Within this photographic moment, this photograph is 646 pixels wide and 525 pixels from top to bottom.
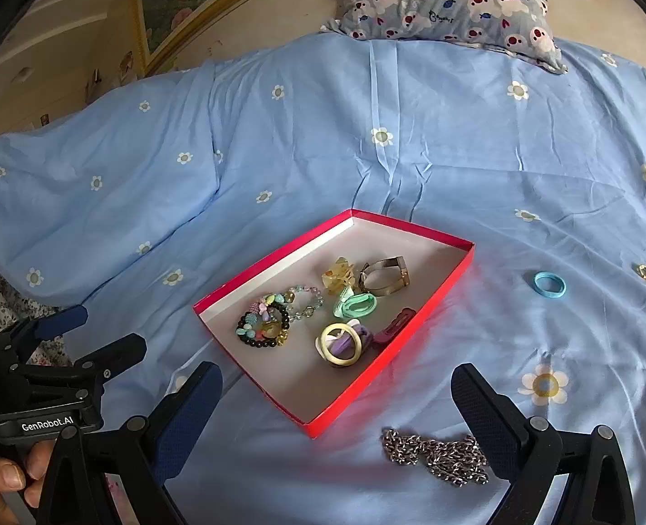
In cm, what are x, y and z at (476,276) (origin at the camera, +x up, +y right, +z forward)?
(-1.4, 18.0, 29.4)

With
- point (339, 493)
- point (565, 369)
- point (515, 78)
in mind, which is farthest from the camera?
point (515, 78)

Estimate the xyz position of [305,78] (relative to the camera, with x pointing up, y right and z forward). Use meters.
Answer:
(0.460, -0.047, 0.585)

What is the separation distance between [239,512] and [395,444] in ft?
0.403

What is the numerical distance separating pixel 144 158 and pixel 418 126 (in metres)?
0.777

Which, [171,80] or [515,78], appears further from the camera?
[171,80]

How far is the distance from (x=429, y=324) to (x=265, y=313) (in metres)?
0.172

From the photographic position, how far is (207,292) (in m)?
0.410

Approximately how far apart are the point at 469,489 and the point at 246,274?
0.326m

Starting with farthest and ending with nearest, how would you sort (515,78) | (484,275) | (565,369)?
(515,78), (484,275), (565,369)

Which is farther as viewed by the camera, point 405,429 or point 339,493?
point 405,429

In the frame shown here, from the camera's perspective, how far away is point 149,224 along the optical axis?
65.2cm

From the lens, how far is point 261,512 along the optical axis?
0.127 m

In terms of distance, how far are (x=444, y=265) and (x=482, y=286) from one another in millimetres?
57

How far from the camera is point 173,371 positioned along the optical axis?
0.862 ft

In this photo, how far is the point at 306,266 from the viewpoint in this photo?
0.379 meters

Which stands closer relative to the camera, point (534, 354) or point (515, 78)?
point (534, 354)

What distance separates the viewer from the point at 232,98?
2.422 feet

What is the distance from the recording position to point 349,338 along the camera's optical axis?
9.51 inches

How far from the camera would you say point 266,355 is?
25.8 centimetres

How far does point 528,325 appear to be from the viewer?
0.211m

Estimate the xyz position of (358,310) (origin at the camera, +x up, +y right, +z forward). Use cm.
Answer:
(-4.8, 3.5, 27.3)

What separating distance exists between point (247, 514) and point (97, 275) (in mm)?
672
